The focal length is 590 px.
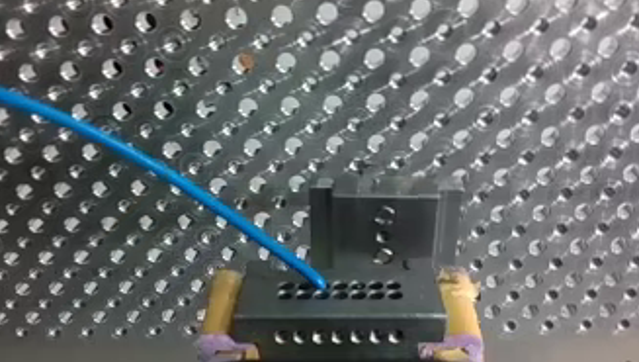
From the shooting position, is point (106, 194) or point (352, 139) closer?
point (352, 139)

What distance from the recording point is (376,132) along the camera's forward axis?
0.900ft

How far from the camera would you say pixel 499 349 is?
320mm

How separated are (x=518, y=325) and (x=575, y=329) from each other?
30 millimetres

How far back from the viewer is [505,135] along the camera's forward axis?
27.2 cm

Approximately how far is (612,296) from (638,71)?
11.8 centimetres

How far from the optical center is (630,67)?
0.833 feet

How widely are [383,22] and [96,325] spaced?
0.753ft

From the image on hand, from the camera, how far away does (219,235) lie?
0.992 feet

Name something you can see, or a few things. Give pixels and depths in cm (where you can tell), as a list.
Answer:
- dark grey connector block (339, 325)
- grey U-shaped holder (385, 224): 16.5 cm
- blue cable (143, 165)

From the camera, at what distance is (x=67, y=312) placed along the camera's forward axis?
0.333 metres

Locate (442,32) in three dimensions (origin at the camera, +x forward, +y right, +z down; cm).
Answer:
(25.4, 5.3, -6.4)

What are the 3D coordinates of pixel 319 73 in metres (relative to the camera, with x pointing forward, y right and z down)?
(0.266, 0.000, -0.048)

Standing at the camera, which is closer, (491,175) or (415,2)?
(415,2)

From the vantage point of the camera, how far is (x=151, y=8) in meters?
0.260

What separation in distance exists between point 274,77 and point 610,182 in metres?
0.165

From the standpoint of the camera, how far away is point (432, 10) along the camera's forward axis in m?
0.251
